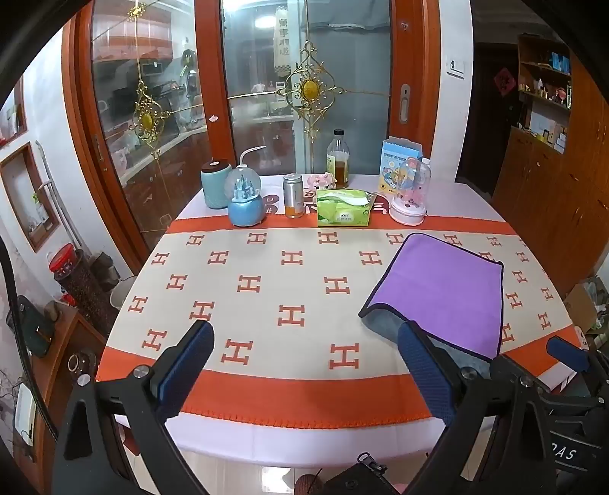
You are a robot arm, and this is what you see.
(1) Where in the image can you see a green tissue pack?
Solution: (344, 207)
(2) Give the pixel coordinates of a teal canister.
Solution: (216, 182)
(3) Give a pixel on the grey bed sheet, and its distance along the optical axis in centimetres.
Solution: not in the image
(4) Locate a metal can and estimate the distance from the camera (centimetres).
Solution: (293, 195), 59.9 centimetres
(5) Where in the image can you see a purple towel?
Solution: (445, 289)
